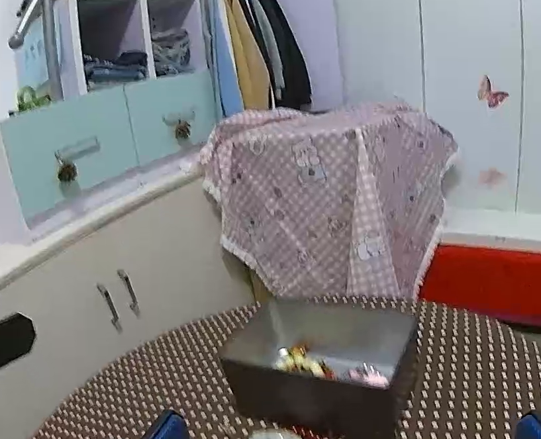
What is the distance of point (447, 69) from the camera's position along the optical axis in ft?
4.725

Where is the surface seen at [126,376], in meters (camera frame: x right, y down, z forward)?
(-0.169, 0.165, 0.417)

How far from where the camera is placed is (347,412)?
0.266m

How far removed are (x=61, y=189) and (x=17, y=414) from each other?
0.512 m

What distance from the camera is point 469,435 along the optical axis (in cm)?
25.3

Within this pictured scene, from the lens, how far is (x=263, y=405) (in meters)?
0.310

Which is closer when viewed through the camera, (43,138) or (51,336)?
(51,336)

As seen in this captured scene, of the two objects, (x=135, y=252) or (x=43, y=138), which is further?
(x=135, y=252)

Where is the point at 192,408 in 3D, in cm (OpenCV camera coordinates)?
(-7.9, 17.2, 35.2)

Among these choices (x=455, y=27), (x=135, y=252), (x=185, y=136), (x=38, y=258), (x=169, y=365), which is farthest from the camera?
(x=455, y=27)

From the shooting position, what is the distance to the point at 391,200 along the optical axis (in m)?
1.100

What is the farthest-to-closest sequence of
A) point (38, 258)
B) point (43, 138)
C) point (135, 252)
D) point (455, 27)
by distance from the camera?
1. point (455, 27)
2. point (135, 252)
3. point (43, 138)
4. point (38, 258)

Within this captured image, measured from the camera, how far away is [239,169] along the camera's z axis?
120.4 cm

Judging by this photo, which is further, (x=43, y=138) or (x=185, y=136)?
(x=185, y=136)

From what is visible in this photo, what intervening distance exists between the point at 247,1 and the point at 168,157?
0.658m

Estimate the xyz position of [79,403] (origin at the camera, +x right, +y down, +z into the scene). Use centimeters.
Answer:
(-22.0, 18.6, 38.4)

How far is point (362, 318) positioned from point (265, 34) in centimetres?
135.0

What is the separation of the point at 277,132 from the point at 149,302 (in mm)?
572

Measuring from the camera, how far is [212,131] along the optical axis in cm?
132.7

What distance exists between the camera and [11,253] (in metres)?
0.830

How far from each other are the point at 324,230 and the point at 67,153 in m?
0.704

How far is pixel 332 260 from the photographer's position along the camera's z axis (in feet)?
3.631

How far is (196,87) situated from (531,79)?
1.199m
